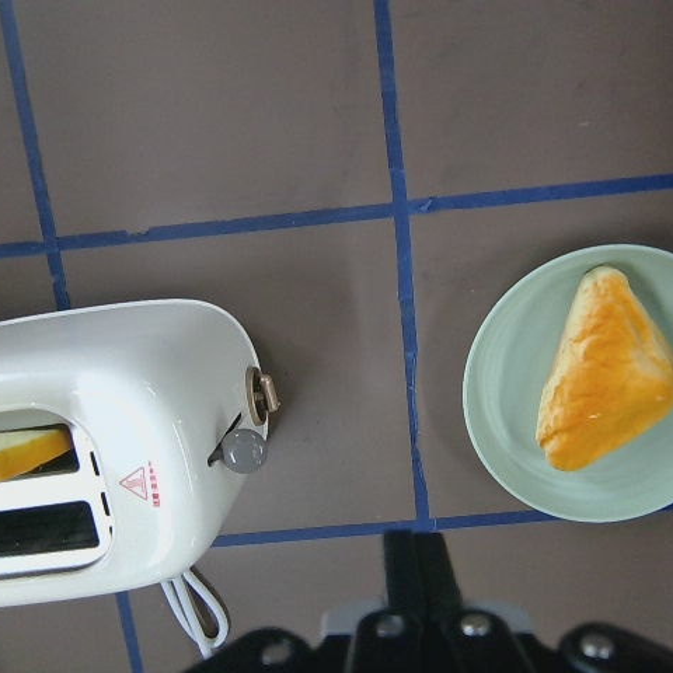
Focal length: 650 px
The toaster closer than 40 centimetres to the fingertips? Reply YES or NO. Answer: YES.
